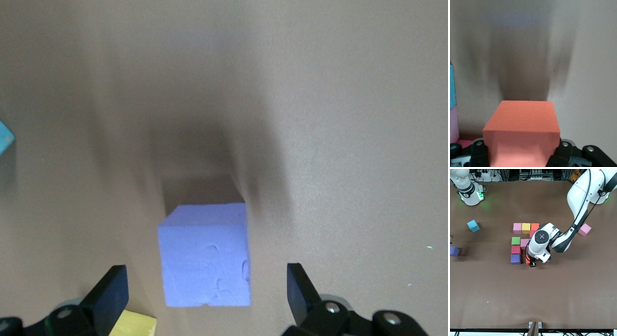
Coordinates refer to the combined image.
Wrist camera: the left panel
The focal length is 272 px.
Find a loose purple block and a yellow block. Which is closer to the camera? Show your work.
Loose purple block: at (205, 263), depth: about 17.2 cm
Yellow block: at (133, 325), depth: about 23.0 cm
Compare the depths: 17.2 < 23.0
Closer to the camera: loose purple block
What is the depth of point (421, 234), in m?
0.216
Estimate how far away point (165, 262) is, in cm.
17.6
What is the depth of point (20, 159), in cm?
24.7
